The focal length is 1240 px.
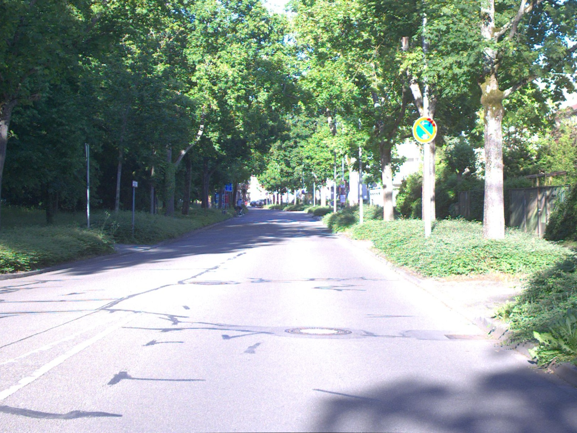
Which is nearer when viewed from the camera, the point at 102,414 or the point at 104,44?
the point at 102,414

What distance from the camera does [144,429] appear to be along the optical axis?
816 cm

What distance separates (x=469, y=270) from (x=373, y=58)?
60.3ft

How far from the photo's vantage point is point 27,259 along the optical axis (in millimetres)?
27232

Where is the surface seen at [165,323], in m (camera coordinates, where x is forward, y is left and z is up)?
(14.87, 1.48, -1.27)

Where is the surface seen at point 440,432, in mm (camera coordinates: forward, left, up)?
(8246, -1016, -1428)

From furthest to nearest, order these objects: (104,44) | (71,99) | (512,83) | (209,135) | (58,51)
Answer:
1. (209,135)
2. (71,99)
3. (104,44)
4. (58,51)
5. (512,83)

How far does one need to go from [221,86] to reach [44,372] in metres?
54.6

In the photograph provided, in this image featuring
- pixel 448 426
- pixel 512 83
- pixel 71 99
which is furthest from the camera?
pixel 71 99

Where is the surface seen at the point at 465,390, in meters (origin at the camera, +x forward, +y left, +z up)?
(10.04, -1.44, -1.41)

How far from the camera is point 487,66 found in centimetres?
2403

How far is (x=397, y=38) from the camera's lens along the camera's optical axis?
3821 centimetres

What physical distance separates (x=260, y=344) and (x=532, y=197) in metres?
30.4

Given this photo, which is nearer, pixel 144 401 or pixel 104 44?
pixel 144 401

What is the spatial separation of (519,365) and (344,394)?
104 inches

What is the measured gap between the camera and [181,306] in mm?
17138

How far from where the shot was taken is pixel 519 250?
74.3 feet

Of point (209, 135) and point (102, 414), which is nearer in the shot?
point (102, 414)

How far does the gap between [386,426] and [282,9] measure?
66.8 m

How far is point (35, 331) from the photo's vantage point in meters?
14.0

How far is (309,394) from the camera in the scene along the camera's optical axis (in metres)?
9.77

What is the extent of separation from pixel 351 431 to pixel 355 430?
7 cm

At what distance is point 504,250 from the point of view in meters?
22.7
